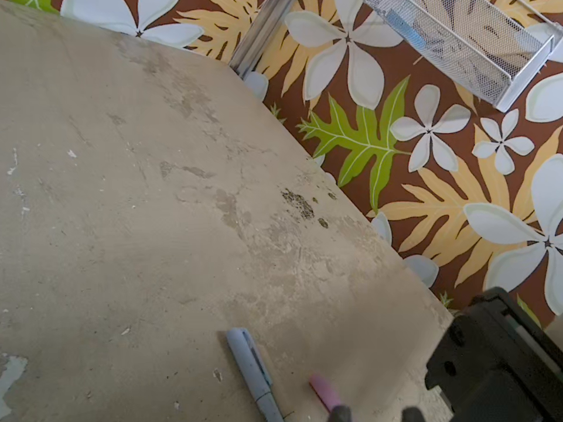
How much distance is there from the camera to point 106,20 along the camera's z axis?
641 mm

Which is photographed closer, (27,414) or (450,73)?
(27,414)

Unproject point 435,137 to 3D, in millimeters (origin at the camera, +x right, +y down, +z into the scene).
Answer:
(279, -125, 668)

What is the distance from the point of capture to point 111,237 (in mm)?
356

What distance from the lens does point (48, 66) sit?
0.472 meters

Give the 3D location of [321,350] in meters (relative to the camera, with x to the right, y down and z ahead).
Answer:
(0.043, 0.130, 0.394)

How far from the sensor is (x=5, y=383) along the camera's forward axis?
0.250 metres

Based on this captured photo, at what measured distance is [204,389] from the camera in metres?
0.304

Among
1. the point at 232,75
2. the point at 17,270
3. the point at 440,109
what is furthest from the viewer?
the point at 232,75

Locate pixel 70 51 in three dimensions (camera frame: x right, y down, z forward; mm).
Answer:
(-228, -169, 514)

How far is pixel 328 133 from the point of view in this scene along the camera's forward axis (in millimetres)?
795

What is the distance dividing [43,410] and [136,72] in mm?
424

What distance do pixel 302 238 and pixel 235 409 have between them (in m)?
0.241

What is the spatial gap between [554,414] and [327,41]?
2.497ft

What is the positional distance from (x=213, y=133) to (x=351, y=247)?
0.802 ft

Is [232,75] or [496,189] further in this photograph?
[232,75]

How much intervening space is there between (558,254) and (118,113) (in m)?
0.658

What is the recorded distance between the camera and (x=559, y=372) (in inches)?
4.55

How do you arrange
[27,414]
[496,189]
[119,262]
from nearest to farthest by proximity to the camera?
[27,414] < [119,262] < [496,189]

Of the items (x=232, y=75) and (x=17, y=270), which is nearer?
(x=17, y=270)

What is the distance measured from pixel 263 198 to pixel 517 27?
475 millimetres

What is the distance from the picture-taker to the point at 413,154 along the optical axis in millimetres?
697

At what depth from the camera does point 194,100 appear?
0.610m
